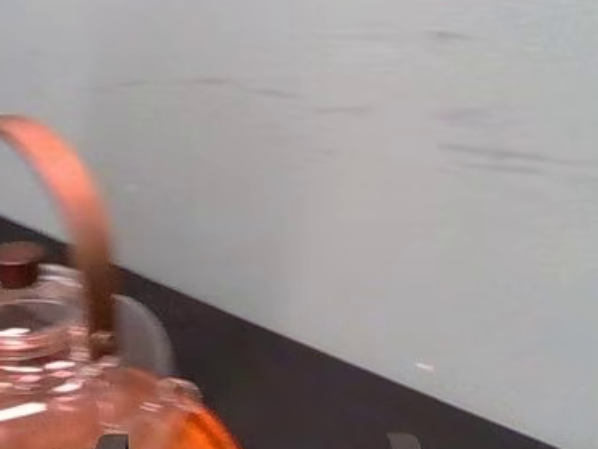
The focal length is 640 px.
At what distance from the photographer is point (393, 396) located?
0.424 metres

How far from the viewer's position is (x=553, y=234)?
369 millimetres

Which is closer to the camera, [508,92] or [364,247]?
[508,92]

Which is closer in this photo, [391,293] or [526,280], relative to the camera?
[526,280]

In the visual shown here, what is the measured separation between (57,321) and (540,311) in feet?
0.895

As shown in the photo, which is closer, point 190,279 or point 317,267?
point 317,267

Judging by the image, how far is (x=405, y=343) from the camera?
44.3 centimetres

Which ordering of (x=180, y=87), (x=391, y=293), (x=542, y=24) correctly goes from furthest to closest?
1. (x=180, y=87)
2. (x=391, y=293)
3. (x=542, y=24)

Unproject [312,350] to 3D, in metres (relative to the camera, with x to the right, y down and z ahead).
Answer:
(0.010, 0.094, 0.474)

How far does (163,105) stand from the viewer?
526 mm

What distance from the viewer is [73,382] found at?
278 millimetres

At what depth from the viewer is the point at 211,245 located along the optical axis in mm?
532

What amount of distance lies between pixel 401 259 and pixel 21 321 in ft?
0.804

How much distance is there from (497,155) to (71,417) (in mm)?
271

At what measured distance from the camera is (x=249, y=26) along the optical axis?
45.5 centimetres

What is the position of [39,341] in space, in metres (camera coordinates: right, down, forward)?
(-0.121, 0.054, 0.281)

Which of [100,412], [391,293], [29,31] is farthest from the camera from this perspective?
[29,31]

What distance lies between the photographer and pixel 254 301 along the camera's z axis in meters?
0.518

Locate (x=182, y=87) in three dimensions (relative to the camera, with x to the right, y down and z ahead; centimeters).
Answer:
(-9.4, -10.9, 50.7)

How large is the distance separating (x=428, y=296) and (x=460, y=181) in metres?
0.080

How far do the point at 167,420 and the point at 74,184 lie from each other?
11.5 cm

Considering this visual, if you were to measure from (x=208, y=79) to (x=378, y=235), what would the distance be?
0.180 meters

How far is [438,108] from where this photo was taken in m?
0.391
